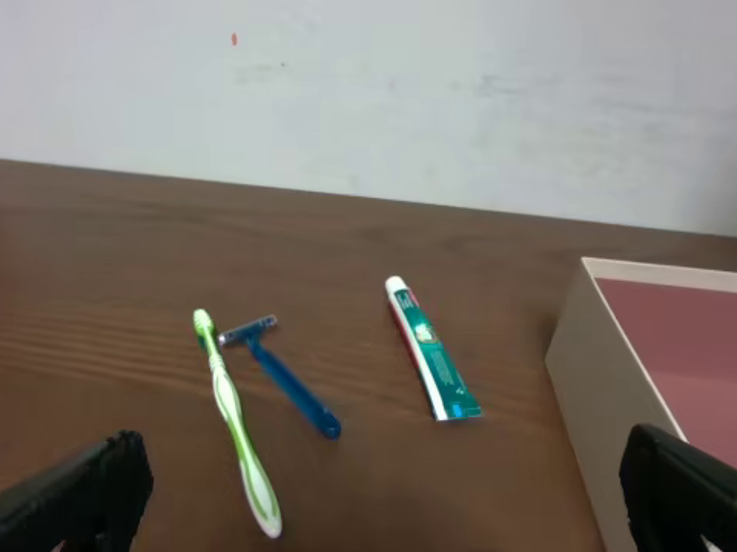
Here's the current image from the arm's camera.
In camera coordinates, pixel (369, 471) has a depth of two hundred eighty-four millimetres.
The distance from pixel (390, 457) to pixel (487, 195) is three hundred ninety-six millimetres.
Measured from the camera, pixel (120, 226) is five hundred nine millimetres away.
Seen from the camera, pixel (487, 195) lies at a depth of six hundred five millimetres.
Pixel (390, 457) appears at a camera distance of two hundred ninety-three millimetres.
The real-world distance between pixel (510, 408) and pixel (289, 212) is approximately three hundred forty millimetres.
